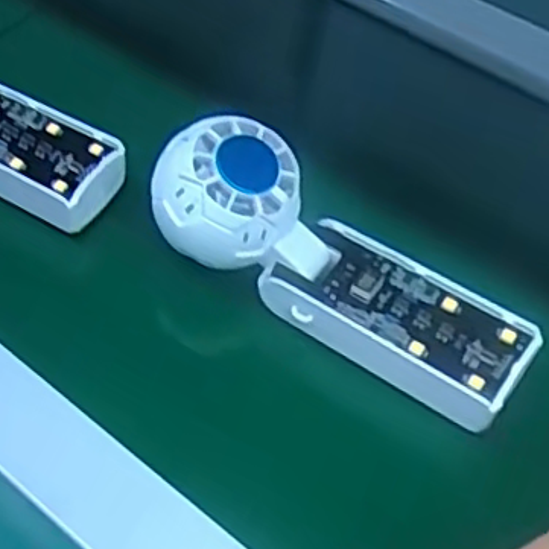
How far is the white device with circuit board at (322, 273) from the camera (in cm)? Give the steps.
Edge pixels: (162, 149), (517, 384)
Real size ~ 17.6 cm
Size in the image = sqrt((517 - 162)**2 + (384 - 149)**2) = 426 px
Focal length ~ 870 px
Depth = focal length * real size / size in the image = 870 * 17.6 / 426 = 35.9 cm
